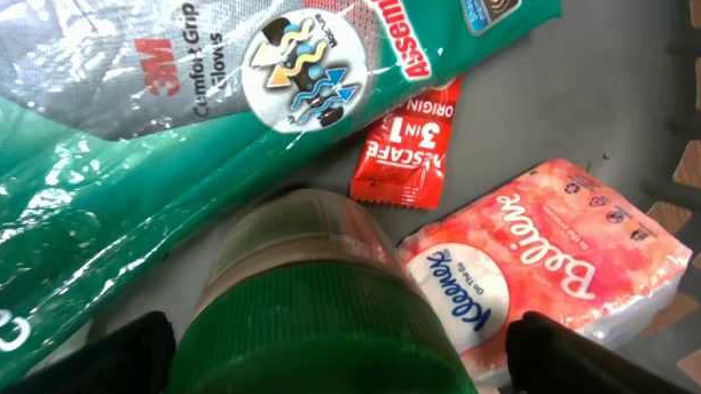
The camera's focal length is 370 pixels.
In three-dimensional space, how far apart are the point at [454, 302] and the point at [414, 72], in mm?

70

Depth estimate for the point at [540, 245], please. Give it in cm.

11.7

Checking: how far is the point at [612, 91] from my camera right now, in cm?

13.9

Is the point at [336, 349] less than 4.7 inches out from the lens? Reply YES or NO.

YES

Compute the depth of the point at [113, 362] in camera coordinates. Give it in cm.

7.1

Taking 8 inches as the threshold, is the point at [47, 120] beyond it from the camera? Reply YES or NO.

NO

